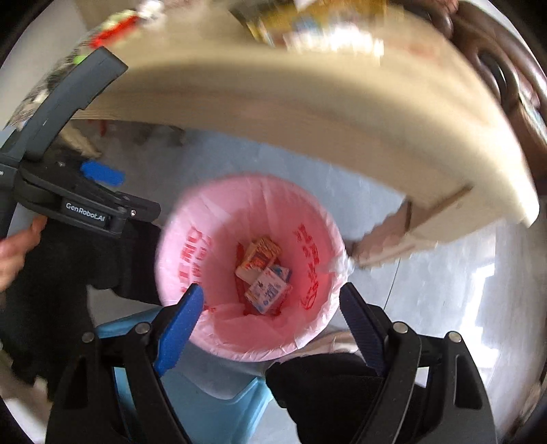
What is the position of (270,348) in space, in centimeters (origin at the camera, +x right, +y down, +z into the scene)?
(0.0, 14.6, 23.0)

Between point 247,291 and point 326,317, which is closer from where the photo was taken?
point 326,317

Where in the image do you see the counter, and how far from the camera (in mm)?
[307,89], 115 mm

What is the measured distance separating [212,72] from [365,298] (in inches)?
21.85

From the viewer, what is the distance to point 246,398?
32.3 centimetres

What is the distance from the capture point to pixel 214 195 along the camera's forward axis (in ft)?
1.016

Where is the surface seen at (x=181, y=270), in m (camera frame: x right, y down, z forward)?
(-0.143, 0.064, 0.310)

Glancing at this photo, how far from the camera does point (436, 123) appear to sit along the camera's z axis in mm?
91

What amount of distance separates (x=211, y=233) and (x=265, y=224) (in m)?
0.109

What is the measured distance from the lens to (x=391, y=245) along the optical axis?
31.2cm

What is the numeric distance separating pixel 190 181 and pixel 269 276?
40.4cm

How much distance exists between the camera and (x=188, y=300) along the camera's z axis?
0.092 meters

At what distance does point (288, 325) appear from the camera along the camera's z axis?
0.301 m

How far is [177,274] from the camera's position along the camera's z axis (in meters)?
0.300

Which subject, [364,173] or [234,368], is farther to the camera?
[234,368]

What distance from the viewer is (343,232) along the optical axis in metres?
0.551

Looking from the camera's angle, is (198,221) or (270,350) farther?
(198,221)

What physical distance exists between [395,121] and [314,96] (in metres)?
0.056
